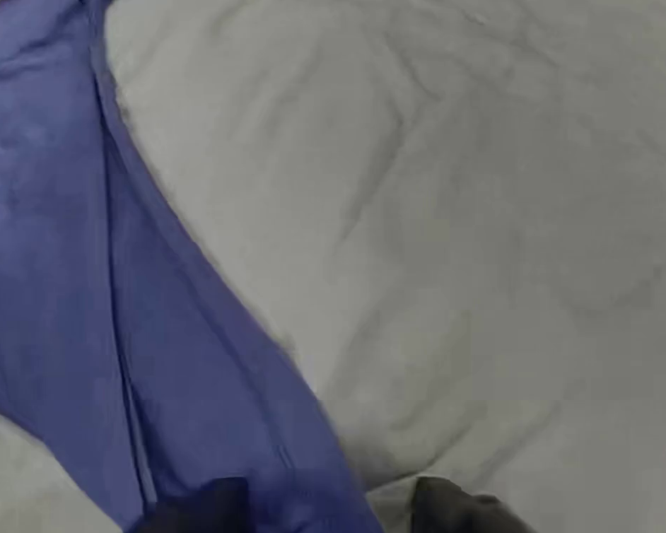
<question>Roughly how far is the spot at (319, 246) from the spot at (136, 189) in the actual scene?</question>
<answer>Around 3.2 in.</answer>
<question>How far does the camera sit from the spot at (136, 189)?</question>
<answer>Around 6.0 in.</answer>
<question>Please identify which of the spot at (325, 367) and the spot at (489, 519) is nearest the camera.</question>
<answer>The nearer one is the spot at (489, 519).</answer>
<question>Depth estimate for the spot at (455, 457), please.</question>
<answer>Approximately 4.0 in.</answer>
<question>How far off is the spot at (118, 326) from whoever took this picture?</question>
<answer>I'd say 5.0 in.</answer>
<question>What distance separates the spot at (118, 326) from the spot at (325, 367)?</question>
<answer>2.9 in</answer>
